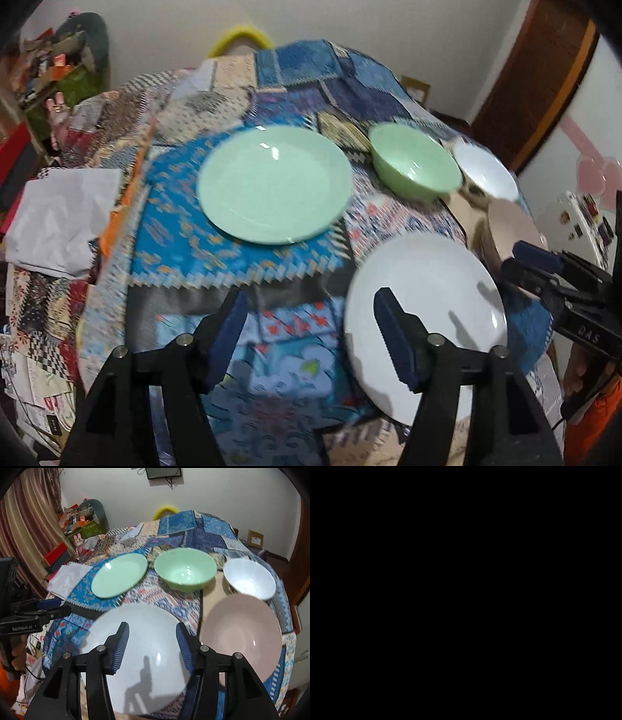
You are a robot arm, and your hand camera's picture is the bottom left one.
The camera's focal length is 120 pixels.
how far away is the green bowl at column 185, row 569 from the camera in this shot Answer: Approximately 0.312 m.
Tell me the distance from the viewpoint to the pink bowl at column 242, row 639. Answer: Approximately 0.164 m.
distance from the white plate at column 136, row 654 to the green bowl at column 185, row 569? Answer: Approximately 0.244 m.
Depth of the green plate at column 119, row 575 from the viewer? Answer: Approximately 0.353 m.
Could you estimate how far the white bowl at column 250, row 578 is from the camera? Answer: Approximately 0.234 m.
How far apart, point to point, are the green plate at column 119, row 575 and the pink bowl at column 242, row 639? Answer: Approximately 0.356 m.
